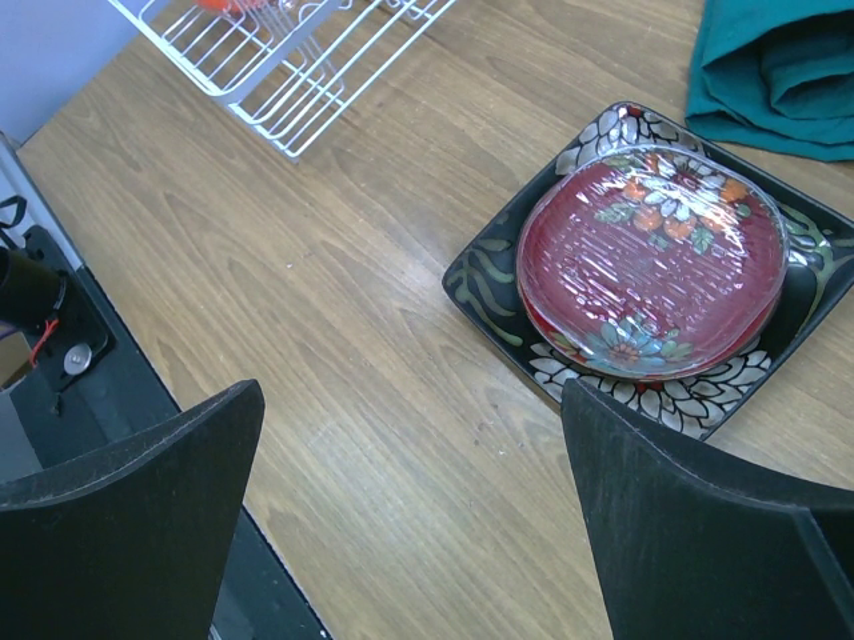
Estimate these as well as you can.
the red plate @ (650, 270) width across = 15.1 cm
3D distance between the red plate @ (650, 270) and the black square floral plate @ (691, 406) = 8.6 cm
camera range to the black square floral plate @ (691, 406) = 29.9 cm
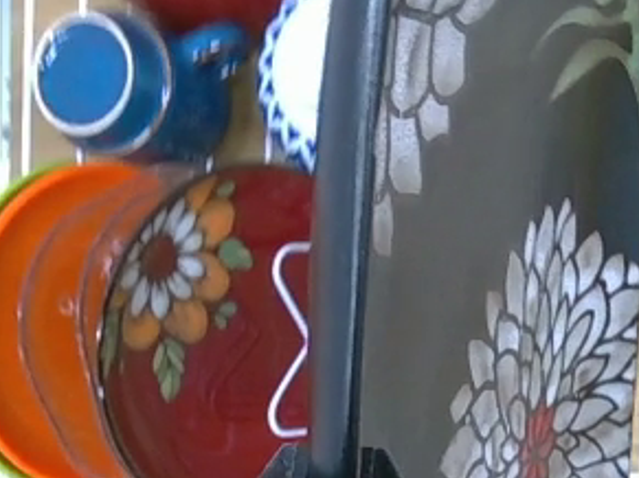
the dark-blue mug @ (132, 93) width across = 6.1 cm
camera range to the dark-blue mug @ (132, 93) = 35.7 cm
